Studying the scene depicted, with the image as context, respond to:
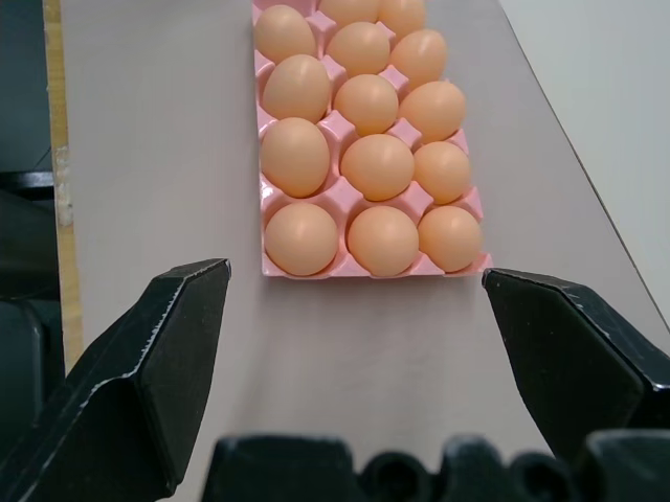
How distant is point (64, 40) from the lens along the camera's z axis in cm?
27.0

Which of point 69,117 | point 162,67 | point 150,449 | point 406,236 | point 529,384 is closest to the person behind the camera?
point 150,449

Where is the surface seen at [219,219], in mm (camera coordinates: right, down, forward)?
(-66, -18, 246)

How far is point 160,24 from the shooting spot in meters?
0.294

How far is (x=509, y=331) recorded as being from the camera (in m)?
0.093

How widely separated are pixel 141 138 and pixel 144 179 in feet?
0.098

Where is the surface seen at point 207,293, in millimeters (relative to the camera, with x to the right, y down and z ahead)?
(-26, 9, 86)

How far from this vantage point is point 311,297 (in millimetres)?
240

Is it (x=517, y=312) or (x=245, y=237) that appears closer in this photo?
(x=517, y=312)

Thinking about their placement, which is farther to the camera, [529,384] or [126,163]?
[126,163]

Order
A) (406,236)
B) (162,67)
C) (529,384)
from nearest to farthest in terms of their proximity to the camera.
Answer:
(529,384) → (406,236) → (162,67)

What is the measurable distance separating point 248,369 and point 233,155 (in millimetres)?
135

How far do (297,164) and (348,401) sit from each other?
5.10 inches

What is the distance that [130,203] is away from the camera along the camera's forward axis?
0.236 m

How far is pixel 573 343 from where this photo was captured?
70 mm

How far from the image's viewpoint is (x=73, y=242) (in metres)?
0.220

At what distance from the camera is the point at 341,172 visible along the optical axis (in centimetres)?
24.6

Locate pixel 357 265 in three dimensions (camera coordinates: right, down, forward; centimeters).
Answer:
(1.4, 0.8, 22.3)

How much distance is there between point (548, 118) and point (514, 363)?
0.339m

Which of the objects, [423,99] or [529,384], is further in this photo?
[423,99]

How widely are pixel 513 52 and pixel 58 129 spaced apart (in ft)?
1.249

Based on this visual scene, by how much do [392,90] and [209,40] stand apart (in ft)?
0.470

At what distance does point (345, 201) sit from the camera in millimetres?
232
